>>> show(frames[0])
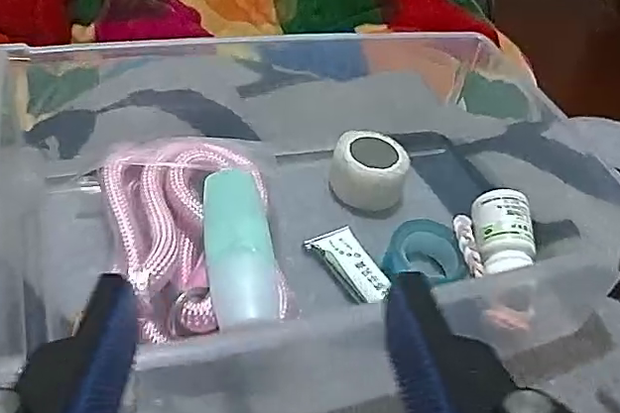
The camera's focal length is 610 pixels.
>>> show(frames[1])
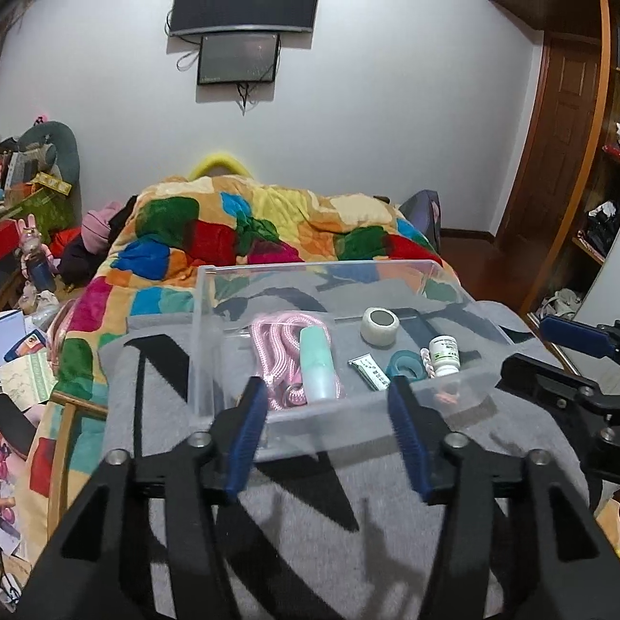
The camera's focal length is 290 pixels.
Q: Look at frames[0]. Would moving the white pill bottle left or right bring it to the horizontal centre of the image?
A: left
